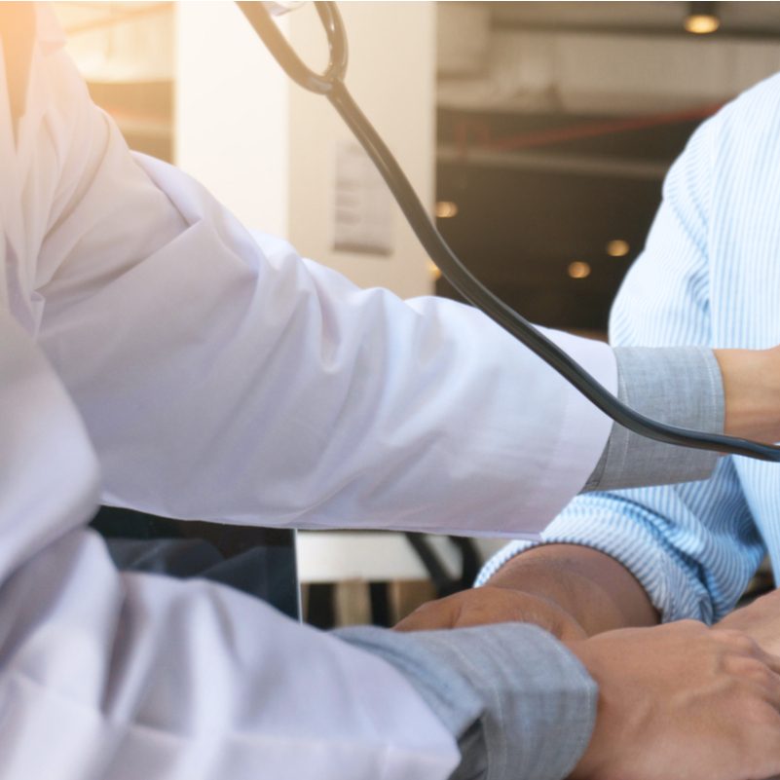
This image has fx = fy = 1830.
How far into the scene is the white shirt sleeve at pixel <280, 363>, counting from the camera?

Around 92.0 cm.

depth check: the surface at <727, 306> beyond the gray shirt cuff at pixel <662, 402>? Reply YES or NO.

YES.

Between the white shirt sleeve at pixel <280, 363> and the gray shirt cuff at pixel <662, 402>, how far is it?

Roughly 21.3 cm.

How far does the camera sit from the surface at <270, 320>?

The depth is 91.4 cm.

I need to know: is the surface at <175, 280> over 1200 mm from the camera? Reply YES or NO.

NO.

